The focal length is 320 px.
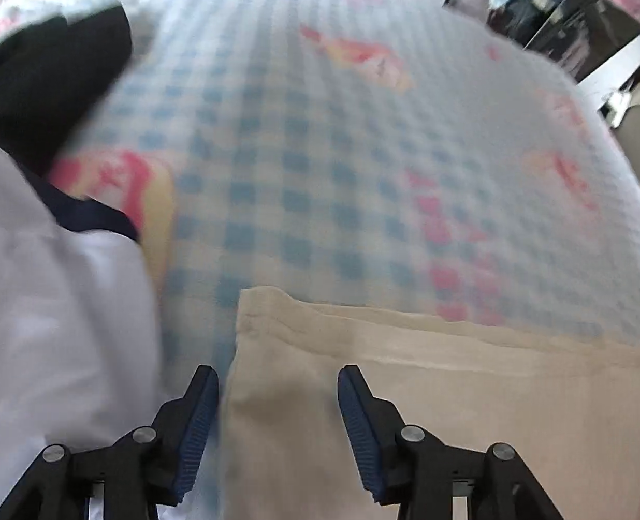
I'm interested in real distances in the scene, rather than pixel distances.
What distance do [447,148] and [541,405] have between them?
189 mm

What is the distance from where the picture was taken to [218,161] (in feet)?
0.510

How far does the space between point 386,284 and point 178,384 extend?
0.098 metres

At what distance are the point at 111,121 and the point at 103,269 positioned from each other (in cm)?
11.9

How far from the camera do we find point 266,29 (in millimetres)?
253

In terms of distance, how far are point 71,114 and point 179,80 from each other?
7.8cm

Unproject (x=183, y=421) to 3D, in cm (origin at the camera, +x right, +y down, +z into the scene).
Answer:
(-3.4, 4.2, 7.0)

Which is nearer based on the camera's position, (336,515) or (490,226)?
(336,515)

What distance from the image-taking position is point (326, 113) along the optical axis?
0.201 m

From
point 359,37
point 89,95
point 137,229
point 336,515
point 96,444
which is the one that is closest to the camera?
point 96,444

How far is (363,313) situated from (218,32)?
27.5 centimetres

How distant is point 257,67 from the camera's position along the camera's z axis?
0.212 m

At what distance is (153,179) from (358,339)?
122 millimetres

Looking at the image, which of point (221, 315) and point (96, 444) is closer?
point (96, 444)

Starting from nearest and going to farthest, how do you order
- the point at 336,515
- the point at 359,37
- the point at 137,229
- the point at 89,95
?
the point at 336,515 < the point at 137,229 < the point at 89,95 < the point at 359,37

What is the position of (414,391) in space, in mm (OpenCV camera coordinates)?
(42, 54, 125)

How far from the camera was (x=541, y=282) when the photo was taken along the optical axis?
189mm

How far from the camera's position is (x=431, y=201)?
186mm

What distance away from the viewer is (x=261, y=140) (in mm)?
171

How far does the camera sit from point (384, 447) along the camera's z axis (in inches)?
2.63

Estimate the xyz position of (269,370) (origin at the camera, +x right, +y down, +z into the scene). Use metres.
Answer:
(-0.018, 0.040, 0.110)

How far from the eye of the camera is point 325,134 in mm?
188

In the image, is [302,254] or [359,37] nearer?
[302,254]
